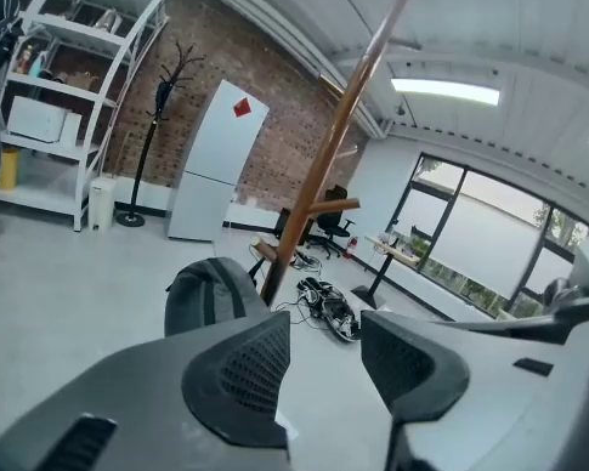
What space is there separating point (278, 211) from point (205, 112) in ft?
5.97

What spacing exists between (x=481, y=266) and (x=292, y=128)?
3655 mm

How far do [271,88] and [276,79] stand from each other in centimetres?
13.4

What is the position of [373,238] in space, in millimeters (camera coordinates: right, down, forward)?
(876, 39, 1919)

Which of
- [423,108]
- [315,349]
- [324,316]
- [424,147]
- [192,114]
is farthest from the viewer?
[424,147]

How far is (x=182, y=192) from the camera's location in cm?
146.9

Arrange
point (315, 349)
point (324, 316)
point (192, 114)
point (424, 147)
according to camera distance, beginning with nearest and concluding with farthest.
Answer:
point (315, 349) → point (324, 316) → point (192, 114) → point (424, 147)

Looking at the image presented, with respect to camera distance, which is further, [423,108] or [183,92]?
[423,108]

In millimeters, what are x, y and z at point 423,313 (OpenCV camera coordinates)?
(1834, 1181, 2170)

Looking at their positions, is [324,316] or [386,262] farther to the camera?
[386,262]

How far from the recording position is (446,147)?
2.39 metres

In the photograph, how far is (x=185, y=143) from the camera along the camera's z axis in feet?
5.73

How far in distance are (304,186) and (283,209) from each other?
2.63 metres

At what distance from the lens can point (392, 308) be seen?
2046 millimetres

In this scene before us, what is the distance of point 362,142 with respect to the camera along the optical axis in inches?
130.92

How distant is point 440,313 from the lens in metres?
2.22

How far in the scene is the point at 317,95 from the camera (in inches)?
90.05

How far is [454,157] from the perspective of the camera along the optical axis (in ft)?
7.61

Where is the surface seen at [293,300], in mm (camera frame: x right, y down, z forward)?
(-18, 564, 1556)

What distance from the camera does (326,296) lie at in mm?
1504

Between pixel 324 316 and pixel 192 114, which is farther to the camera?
pixel 192 114

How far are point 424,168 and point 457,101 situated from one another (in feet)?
4.72

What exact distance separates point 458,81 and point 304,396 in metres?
2.64
